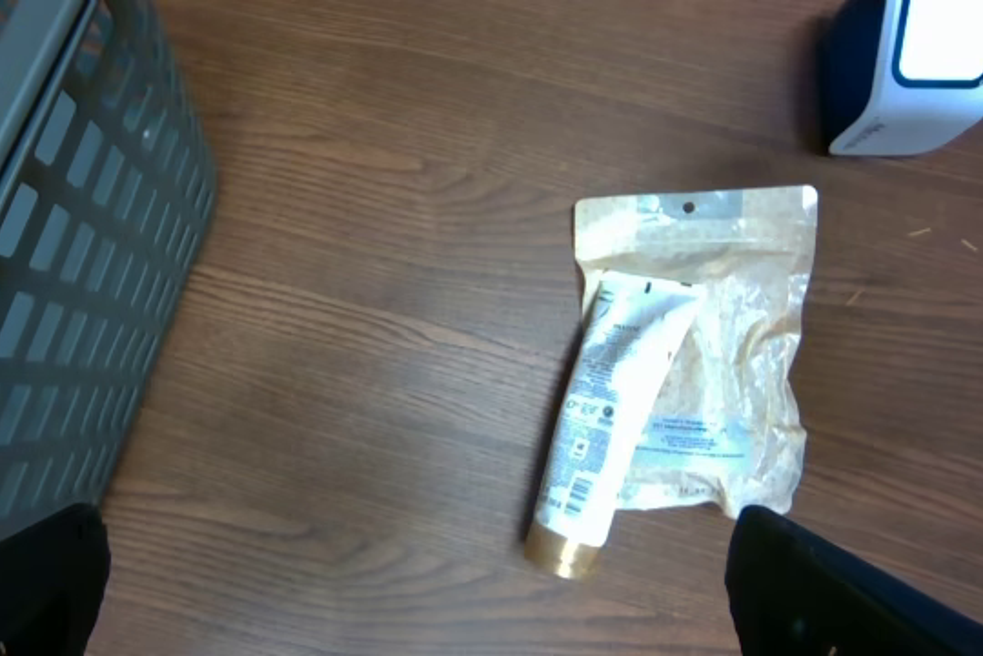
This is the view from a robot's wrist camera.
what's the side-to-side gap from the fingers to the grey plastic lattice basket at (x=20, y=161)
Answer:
left 12.6cm
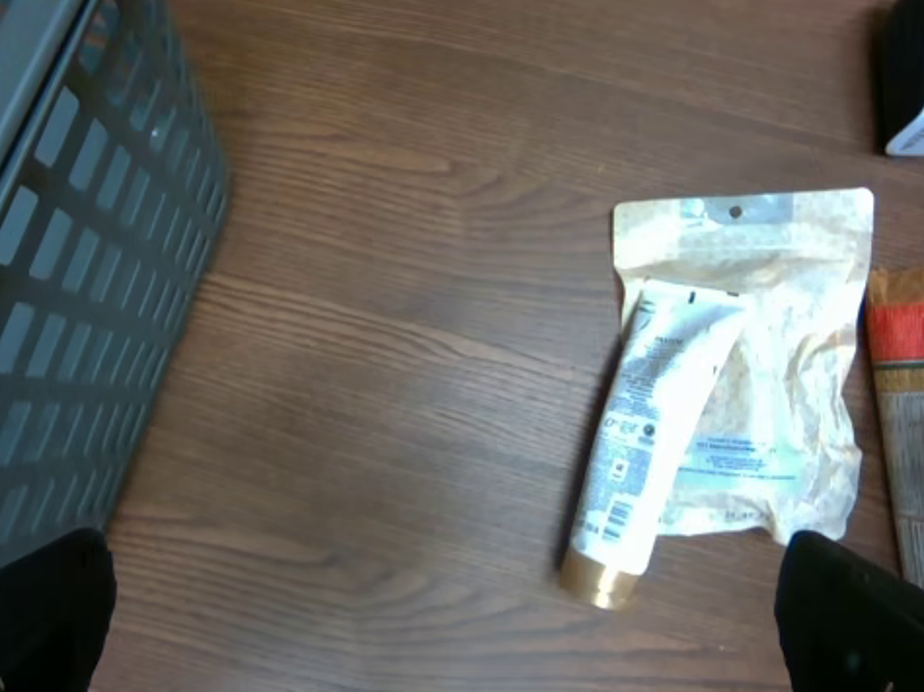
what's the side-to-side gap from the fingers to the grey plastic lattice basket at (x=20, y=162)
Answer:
left 12.6cm
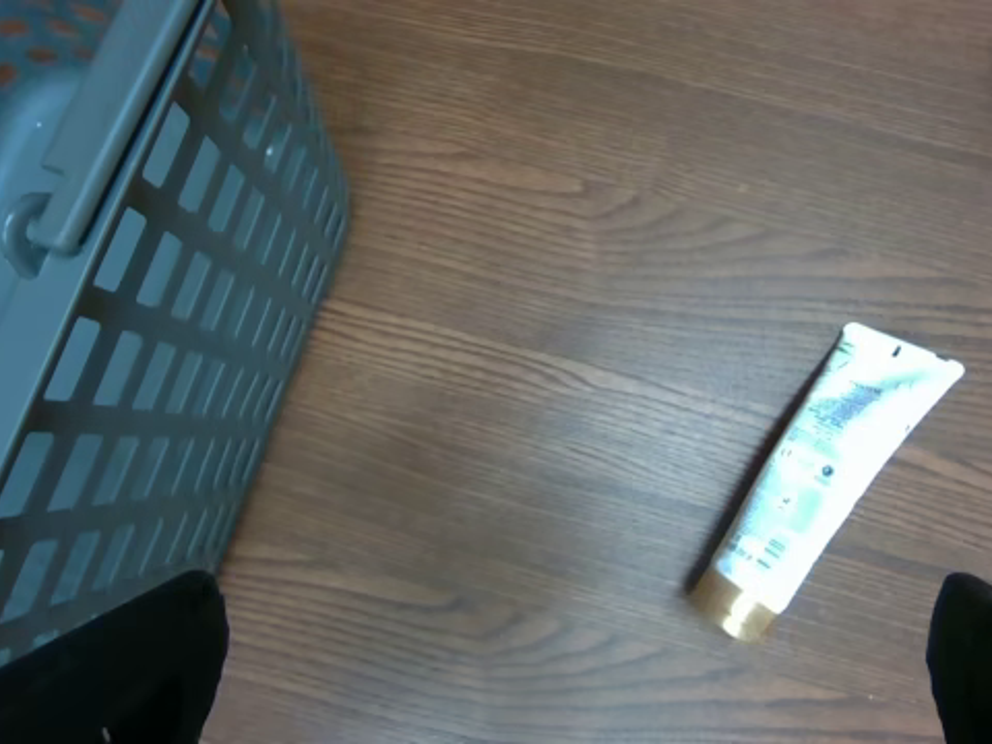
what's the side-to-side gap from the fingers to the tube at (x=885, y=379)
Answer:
right 19.4cm
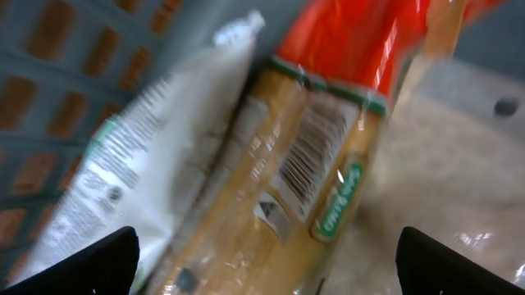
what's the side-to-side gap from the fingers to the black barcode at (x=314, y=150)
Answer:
right 2.1cm
